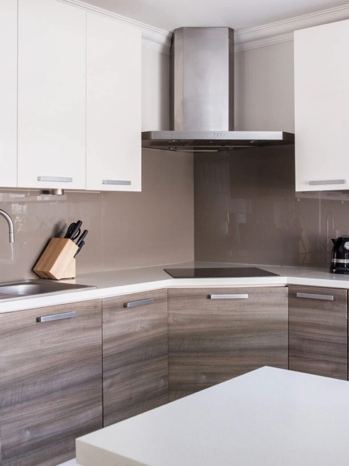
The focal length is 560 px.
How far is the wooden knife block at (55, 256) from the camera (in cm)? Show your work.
Opposite edges: (33, 270), (75, 270)
Real span ≈ 23.1 cm
Apparent span = 75 - 33 = 42 px
Depth = focal length × real span / apparent span = 560 × 23.1 / 42 = 308.0 cm
